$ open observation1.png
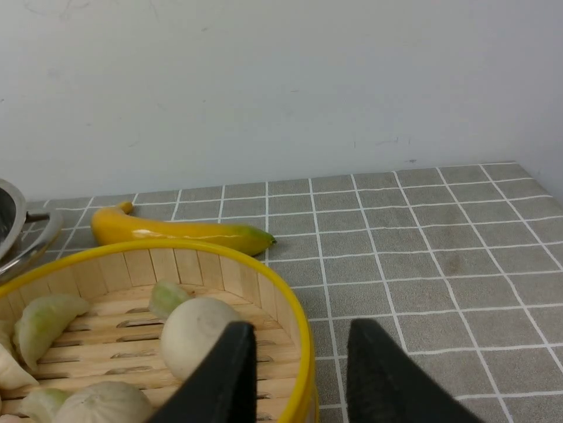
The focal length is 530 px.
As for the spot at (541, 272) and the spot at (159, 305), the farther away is the spot at (541, 272).
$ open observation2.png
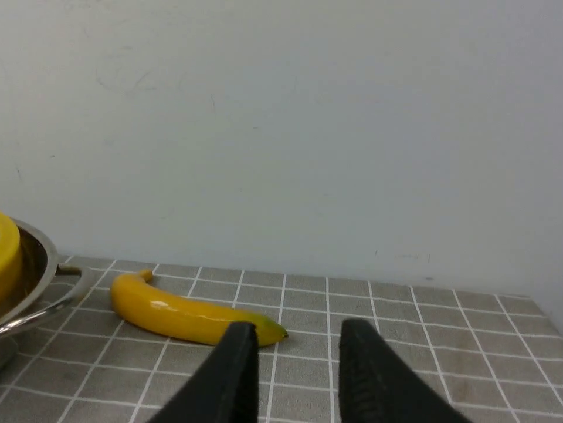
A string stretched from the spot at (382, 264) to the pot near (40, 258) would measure 352 millimetres.
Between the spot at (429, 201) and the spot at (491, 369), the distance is 180 millimetres.
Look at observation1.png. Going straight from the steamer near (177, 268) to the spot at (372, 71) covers 286 millimetres.
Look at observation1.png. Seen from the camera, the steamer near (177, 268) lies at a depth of 396 millimetres.
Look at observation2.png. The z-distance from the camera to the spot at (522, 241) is 577 millimetres.
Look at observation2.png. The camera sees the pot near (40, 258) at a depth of 441 millimetres.
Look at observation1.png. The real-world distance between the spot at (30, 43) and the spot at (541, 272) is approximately 497 millimetres.
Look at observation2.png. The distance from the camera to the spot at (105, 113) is 547 millimetres.
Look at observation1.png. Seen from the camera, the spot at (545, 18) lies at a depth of 515 millimetres.
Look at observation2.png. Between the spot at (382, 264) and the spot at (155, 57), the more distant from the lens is the spot at (382, 264).
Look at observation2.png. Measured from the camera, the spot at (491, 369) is 466 millimetres away.
